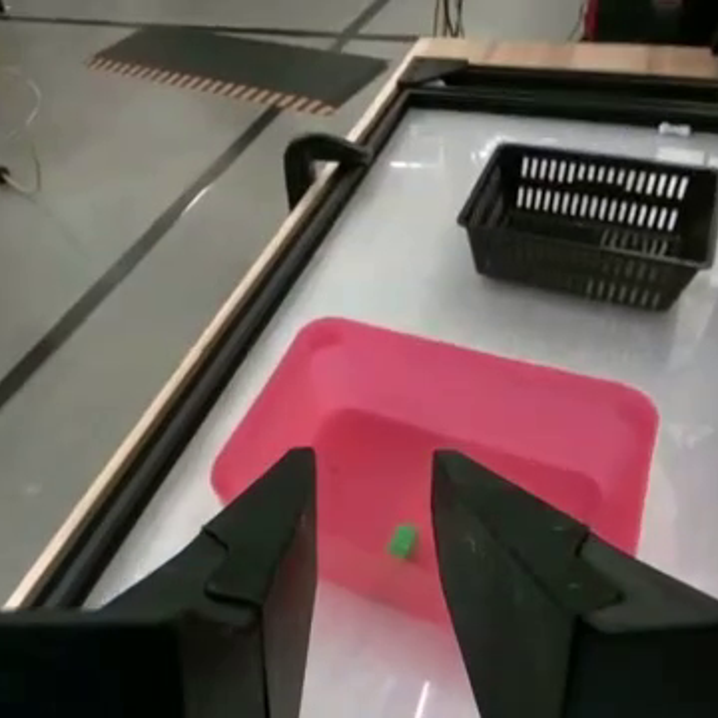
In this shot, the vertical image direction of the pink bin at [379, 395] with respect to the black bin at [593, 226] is down.
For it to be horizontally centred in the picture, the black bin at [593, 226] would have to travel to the left.
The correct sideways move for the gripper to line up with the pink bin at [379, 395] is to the right.
